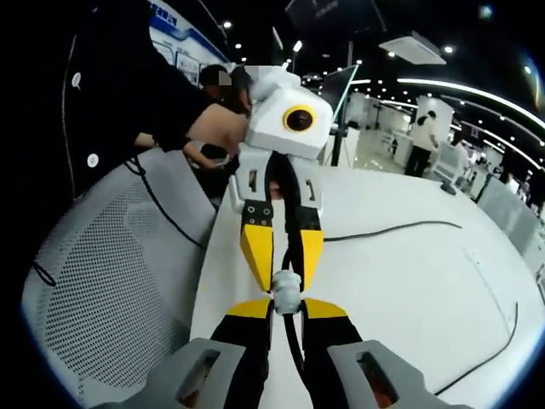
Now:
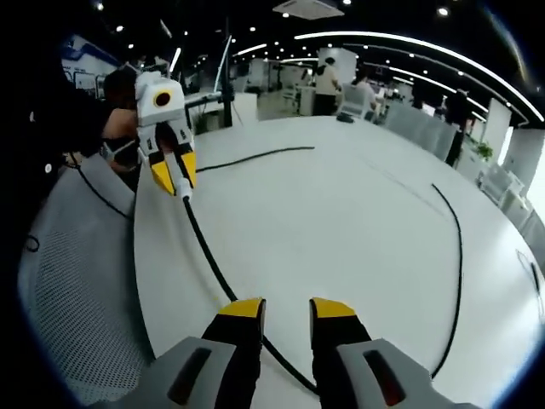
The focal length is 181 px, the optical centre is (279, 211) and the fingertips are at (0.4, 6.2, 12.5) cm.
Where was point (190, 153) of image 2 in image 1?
[316, 231]
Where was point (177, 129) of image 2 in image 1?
[302, 177]
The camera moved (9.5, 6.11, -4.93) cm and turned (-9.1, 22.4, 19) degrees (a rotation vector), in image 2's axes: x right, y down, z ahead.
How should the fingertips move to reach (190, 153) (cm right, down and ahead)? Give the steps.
Match in image 1: (316, 231)
Lens distortion: too large to triangulate
Estimated depth ≈ 21.9 cm
Right of the camera ≈ -12.3 cm
Down from the camera ≈ -7.9 cm
From the fingertips = (right, down, depth) - fingertips = (-12.3, -7.9, 21.9) - (0.4, 6.2, 12.5) = (-12.7, -14.1, 9.4) cm
Between the fingers? no
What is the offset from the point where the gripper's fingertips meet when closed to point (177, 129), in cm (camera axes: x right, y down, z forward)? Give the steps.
Match in image 1: (302, 177)
Lens distortion: too large to triangulate
Estimated depth ≈ 21.9 cm
Right of the camera ≈ -15.3 cm
Down from the camera ≈ -12.2 cm
From the fingertips = (right, down, depth) - fingertips = (-15.3, -12.2, 21.9) - (0.4, 6.2, 12.5) = (-15.7, -18.4, 9.4) cm
Between the fingers? no
